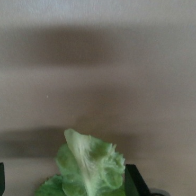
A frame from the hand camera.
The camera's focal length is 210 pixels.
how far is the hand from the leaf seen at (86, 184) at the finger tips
2.5 cm.
